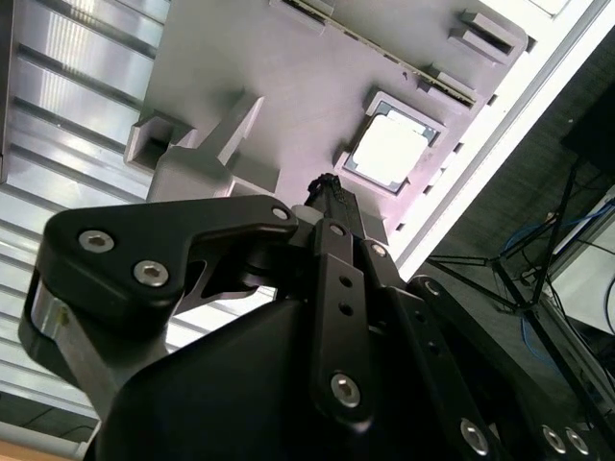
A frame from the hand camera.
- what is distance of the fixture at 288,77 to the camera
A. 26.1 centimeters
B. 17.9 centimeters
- A. 26.1 centimeters
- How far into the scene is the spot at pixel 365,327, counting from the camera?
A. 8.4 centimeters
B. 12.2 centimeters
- A. 8.4 centimeters
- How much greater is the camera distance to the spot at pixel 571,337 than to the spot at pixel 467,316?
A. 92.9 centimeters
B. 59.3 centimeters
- A. 92.9 centimeters
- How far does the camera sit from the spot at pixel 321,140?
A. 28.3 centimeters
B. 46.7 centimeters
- A. 28.3 centimeters
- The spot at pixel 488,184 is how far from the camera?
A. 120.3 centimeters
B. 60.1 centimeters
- A. 120.3 centimeters
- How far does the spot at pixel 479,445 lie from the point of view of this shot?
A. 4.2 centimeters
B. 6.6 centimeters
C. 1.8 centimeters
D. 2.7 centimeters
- B. 6.6 centimeters
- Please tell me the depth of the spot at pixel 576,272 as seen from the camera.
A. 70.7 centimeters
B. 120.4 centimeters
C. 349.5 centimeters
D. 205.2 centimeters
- B. 120.4 centimeters
